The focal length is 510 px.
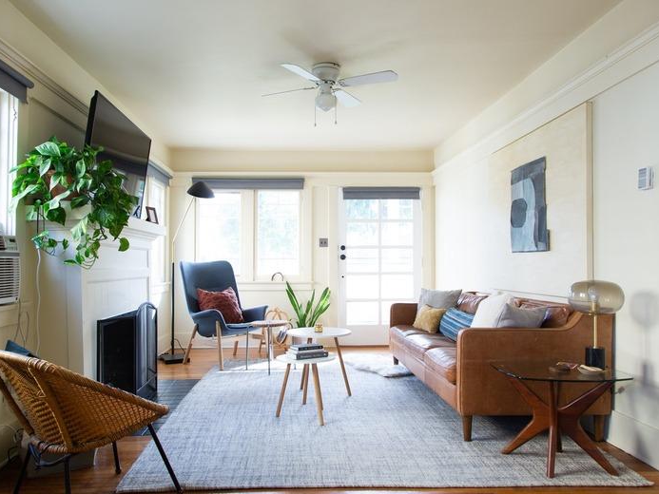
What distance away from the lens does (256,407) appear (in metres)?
3.43

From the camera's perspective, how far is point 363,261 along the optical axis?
607cm

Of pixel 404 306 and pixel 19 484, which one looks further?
pixel 404 306

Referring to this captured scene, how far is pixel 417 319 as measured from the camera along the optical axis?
441cm

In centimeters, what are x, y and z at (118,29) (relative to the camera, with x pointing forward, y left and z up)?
(294, 121, 124)

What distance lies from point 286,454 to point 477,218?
292 cm

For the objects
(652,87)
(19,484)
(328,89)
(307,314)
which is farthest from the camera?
(307,314)

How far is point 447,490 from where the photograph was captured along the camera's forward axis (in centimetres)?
219

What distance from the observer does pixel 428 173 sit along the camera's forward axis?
19.9ft

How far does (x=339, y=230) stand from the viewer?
6.07 meters

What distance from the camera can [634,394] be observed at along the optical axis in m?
2.58

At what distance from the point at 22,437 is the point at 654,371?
3037 mm

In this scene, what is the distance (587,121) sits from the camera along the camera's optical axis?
9.63ft

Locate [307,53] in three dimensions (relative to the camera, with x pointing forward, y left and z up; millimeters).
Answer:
(3266, 139, 1238)

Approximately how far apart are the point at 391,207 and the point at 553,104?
293 cm

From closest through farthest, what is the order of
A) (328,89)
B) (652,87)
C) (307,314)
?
(652,87)
(328,89)
(307,314)

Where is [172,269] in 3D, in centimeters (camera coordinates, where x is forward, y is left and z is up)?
(549, 168, -24)

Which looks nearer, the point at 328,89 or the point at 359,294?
the point at 328,89

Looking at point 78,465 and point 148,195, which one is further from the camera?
point 148,195

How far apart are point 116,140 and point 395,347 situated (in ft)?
9.01

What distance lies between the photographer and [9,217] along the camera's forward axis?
8.67ft

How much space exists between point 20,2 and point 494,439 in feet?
11.1

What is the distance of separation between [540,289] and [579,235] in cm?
58
